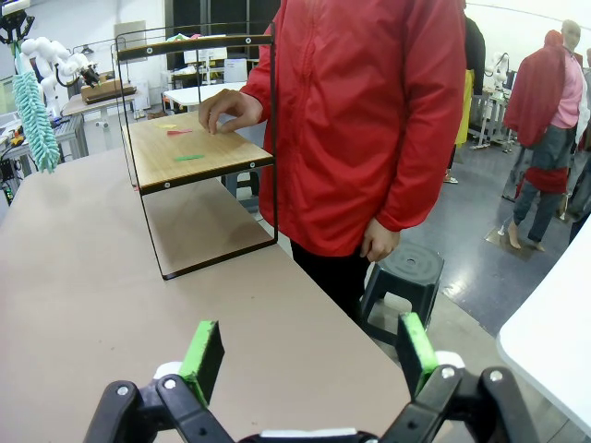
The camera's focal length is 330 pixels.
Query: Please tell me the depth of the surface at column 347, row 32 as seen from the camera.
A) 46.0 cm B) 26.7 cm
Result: A
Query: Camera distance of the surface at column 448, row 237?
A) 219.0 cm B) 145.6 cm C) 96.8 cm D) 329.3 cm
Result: A
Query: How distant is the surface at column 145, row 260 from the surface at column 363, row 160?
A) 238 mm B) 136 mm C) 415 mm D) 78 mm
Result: C
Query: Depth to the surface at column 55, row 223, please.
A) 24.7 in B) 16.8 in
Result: A
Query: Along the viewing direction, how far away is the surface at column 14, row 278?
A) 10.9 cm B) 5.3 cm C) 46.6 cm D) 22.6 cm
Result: C
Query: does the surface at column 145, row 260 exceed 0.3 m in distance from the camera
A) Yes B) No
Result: A
